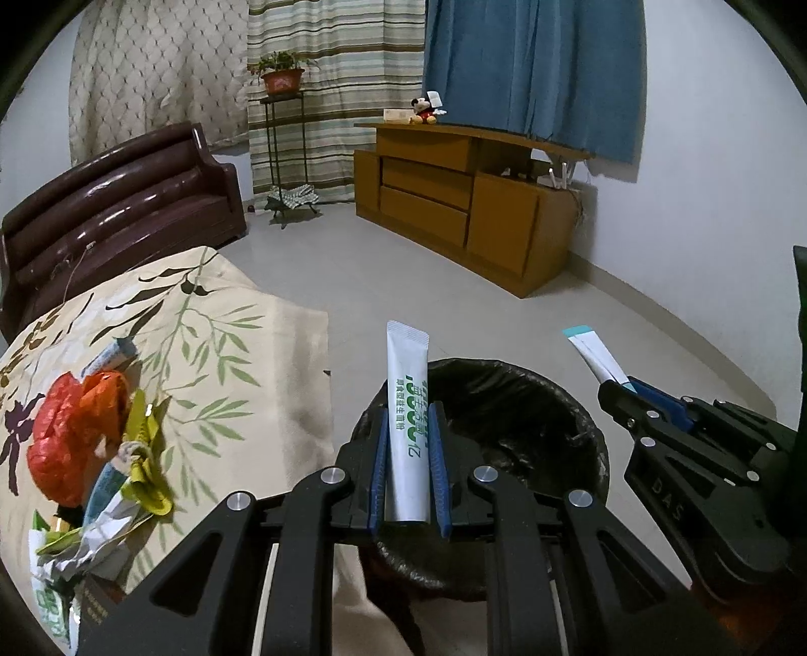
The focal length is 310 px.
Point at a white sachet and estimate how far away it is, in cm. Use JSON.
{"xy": [408, 383], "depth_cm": 12.6}
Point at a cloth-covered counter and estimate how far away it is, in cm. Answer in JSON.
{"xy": [242, 363], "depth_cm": 18.5}
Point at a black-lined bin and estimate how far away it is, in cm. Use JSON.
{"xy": [529, 414], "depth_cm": 32.5}
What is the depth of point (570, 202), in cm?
114.1
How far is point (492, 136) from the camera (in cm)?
100.5
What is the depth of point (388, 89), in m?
1.69
